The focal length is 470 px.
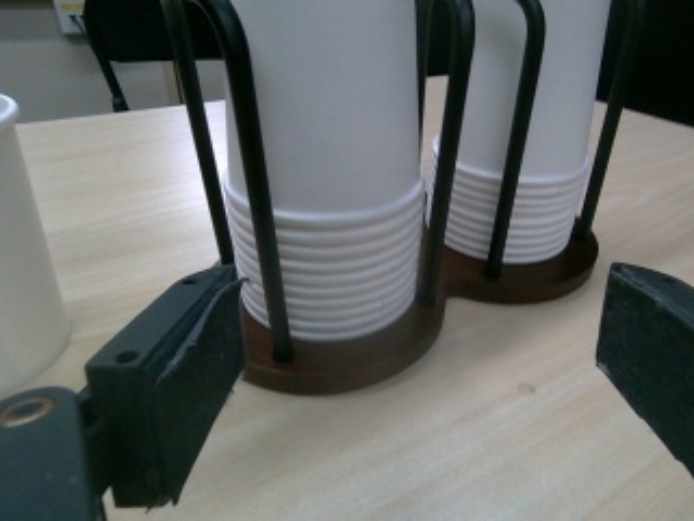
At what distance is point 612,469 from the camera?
145mm

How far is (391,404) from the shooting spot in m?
0.168

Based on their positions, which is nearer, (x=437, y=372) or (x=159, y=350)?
(x=159, y=350)

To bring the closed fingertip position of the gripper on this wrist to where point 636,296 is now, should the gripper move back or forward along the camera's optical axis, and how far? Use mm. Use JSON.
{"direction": "back", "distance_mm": 31}

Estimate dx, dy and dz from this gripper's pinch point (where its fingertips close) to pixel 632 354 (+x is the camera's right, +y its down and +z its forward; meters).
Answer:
(0.036, 0.010, -0.030)

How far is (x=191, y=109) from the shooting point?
0.589 ft

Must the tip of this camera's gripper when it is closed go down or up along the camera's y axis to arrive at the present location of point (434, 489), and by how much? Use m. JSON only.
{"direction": "down", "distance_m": 0.062}

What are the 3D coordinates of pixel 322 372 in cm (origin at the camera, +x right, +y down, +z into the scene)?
(-0.9, 4.0, 16.9)

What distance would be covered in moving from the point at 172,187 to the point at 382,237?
0.689 feet

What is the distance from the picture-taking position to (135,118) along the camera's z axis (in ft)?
1.477

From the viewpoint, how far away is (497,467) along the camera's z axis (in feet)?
0.482

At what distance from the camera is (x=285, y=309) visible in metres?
0.164

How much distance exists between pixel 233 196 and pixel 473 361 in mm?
111

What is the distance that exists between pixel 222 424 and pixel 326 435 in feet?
0.118

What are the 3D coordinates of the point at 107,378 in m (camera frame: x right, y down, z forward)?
(-0.031, 0.015, 0.063)

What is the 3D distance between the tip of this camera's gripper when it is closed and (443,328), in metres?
0.095

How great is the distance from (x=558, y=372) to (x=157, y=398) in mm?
160

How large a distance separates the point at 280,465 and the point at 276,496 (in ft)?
0.033

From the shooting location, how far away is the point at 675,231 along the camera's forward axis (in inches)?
10.73

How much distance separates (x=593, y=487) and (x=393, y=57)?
5.65 inches

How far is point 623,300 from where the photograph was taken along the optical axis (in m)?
0.085

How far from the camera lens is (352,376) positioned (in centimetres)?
17.1

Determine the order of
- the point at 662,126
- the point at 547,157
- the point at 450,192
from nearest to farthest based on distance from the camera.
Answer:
the point at 450,192 → the point at 547,157 → the point at 662,126

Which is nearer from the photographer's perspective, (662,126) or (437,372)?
(437,372)

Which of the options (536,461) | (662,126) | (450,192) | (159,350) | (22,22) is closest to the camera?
(159,350)

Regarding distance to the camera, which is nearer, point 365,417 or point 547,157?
point 365,417

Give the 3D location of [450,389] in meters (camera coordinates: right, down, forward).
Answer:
(0.039, 0.048, 0.174)
